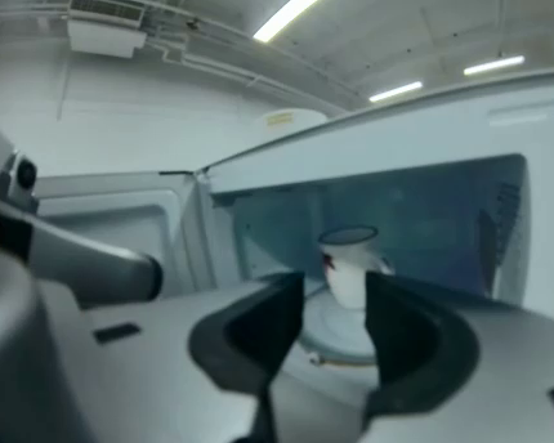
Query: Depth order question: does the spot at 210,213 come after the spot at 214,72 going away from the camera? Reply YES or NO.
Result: NO
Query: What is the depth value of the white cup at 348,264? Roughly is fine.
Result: 0.2 m
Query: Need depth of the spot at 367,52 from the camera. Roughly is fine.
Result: 2.7 m
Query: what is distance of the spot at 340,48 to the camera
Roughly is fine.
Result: 2.8 m
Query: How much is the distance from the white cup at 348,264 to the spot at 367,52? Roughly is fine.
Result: 4.7 m
